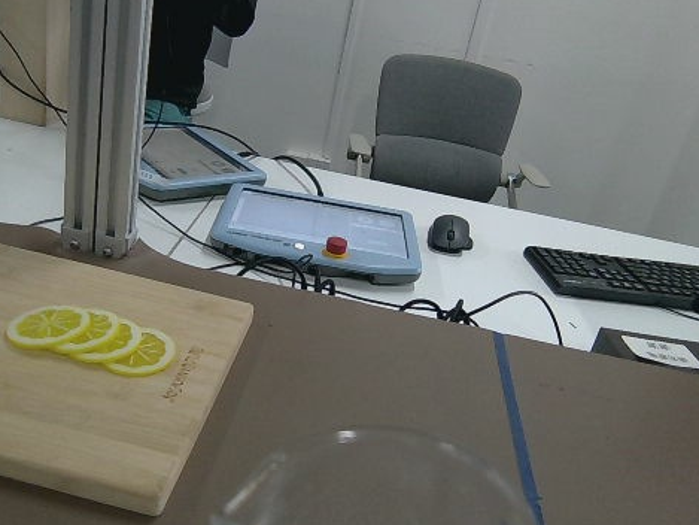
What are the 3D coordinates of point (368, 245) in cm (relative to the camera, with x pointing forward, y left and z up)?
(100.2, -2.8, 2.5)

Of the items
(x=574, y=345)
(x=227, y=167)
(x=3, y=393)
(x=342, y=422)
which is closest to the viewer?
(x=3, y=393)

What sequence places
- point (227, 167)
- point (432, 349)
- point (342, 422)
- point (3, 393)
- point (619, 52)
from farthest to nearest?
point (619, 52) → point (227, 167) → point (432, 349) → point (342, 422) → point (3, 393)

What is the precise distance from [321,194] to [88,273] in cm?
63.1

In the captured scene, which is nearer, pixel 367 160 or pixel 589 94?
pixel 367 160

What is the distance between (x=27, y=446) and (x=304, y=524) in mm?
174

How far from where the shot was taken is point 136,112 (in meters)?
0.596

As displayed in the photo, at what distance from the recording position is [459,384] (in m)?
0.598

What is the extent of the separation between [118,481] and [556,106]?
7.768 feet

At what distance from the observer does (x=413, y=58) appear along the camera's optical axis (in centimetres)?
207.7

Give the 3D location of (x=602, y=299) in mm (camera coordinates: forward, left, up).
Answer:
(1061, -380, -55)

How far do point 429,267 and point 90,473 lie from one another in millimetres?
705

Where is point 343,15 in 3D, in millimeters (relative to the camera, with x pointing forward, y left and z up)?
(2379, 21, 855)

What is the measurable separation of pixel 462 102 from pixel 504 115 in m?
0.137

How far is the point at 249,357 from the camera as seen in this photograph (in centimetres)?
56.6

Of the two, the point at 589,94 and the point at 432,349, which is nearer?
the point at 432,349

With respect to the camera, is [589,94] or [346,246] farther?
[589,94]

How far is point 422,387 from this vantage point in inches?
22.90

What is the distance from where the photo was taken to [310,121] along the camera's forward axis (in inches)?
99.97

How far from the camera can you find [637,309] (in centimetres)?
105.3

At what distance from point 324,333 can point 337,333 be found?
13 millimetres

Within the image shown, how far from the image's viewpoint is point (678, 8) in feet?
7.667

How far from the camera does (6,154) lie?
1109 millimetres
